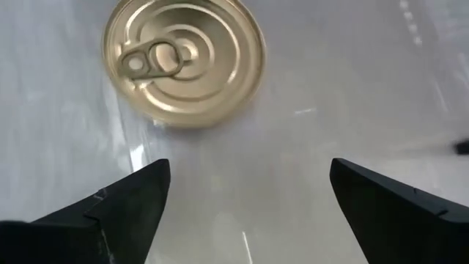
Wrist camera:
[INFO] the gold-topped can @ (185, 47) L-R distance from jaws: 4 cm to the left
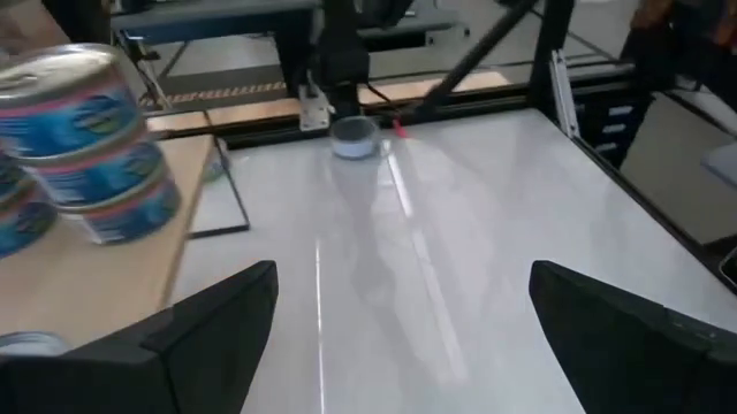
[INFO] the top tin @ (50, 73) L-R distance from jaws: 21 cm to the left
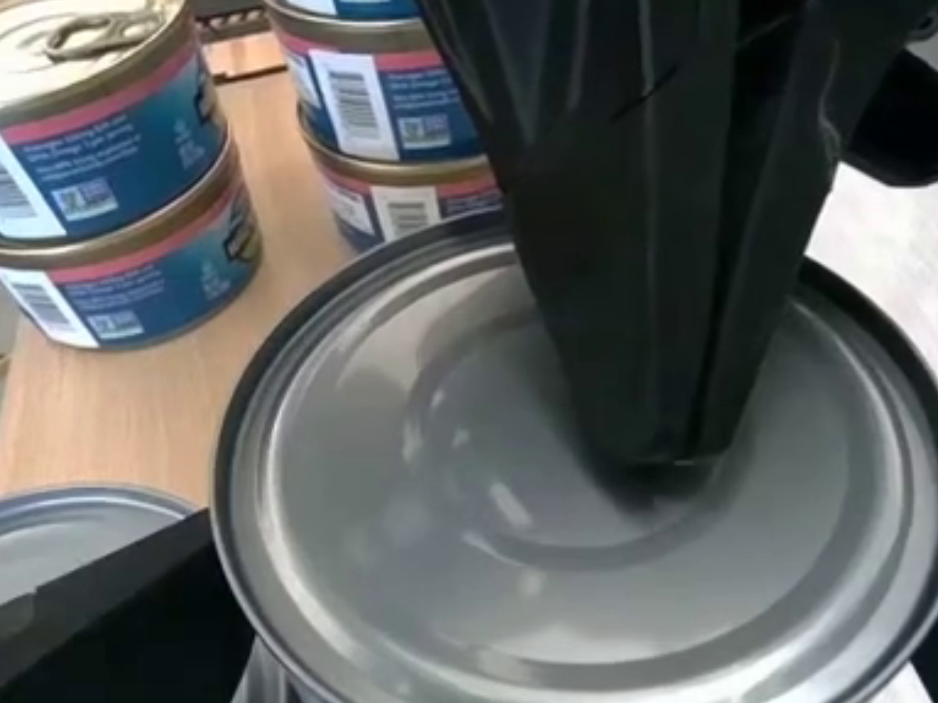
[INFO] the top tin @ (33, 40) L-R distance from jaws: 13 cm to the left
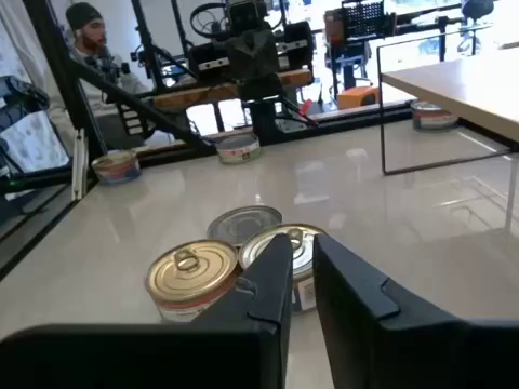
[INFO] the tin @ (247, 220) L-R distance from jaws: 5 cm to the left
